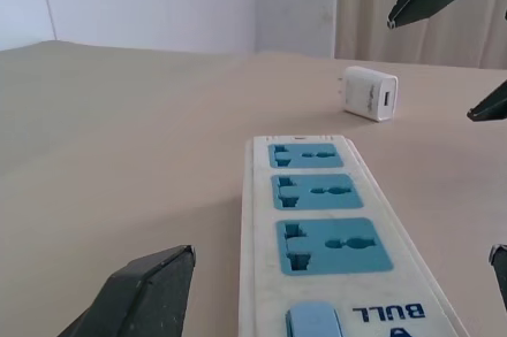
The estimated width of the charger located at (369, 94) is 0.05 metres.
